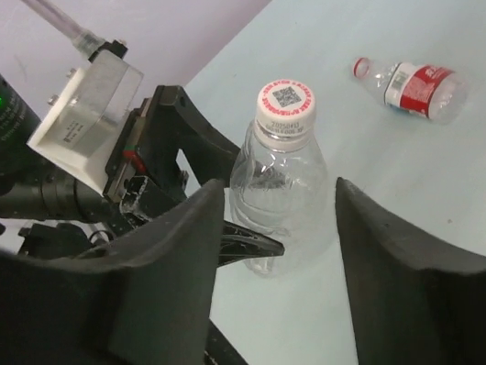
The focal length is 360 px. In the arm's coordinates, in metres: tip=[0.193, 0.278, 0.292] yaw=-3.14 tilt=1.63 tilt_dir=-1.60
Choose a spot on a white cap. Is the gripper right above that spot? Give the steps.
White cap: pixel (287, 103)
Where the gripper would land: (402, 347)
Offset right in the picture ≈ 0.007 m (measured parallel to the ground, though from here the point appears left of the landing spot)
Offset up in the picture ≈ 0.043 m
Picture right, in the arm's axes = (cos(yaw), sin(yaw)) = (cos(-3.14), sin(-3.14)) = (-1.000, -0.002)
Picture up, in the arm's axes = (-sin(yaw), cos(yaw)) = (0.002, -1.000)
Move = offset right × picture right + offset up × picture up = 0.007 × (-1.000, -0.002) + 0.043 × (0.002, -1.000) = (-0.007, -0.043) m
New position = tip + move = (0.193, 0.278) + (-0.007, -0.043) = (0.186, 0.235) m
Distance to move = √((-0.007)² + (-0.043)²) = 0.044 m
Lined up (within 0.02 m)? 0.044 ≥ 0.02, so no
